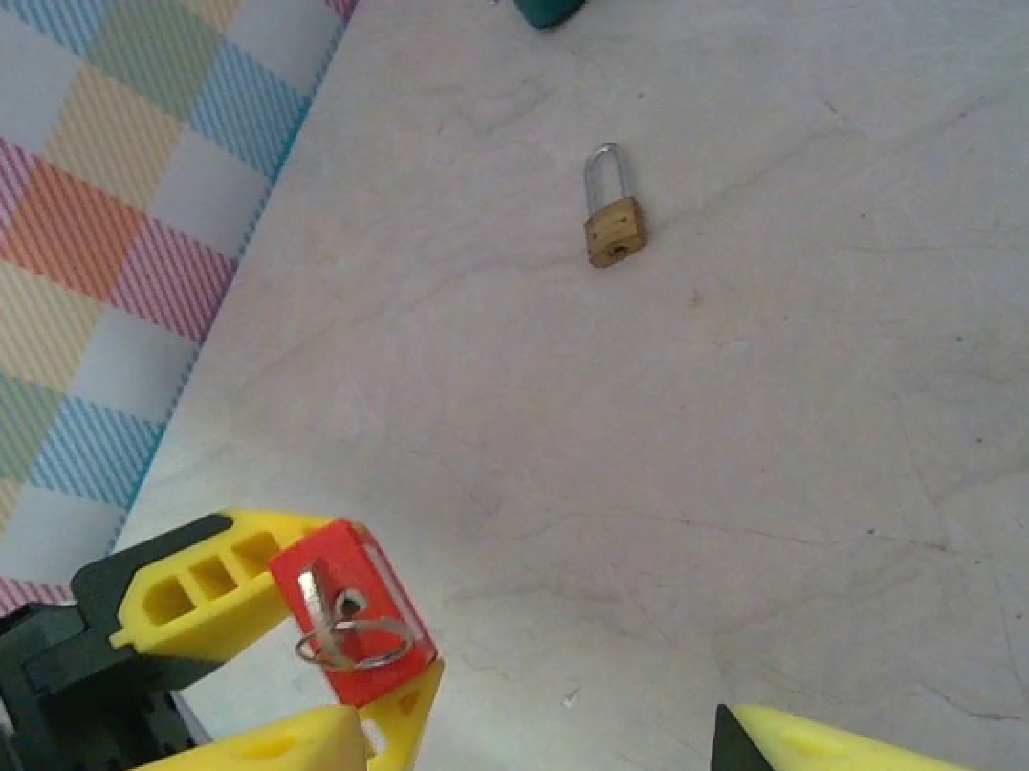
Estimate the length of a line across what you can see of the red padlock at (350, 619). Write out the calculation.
Physical size ~ 3.8 cm
Opposite edges: (305, 538), (389, 689)
Apparent size = sqrt((389 - 305)**2 + (689 - 538)**2) = 173 px
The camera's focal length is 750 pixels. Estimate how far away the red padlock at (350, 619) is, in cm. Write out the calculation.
Distance = focal length * physical size / apparent size = 750 * 3.8 / 173 = 16.5 cm
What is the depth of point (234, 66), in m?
0.681
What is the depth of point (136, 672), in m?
0.186
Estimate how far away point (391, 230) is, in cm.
53.1
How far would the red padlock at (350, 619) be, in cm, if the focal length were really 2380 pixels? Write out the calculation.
Distance = focal length * physical size / apparent size = 2380 * 3.8 / 173 = 52.3 cm
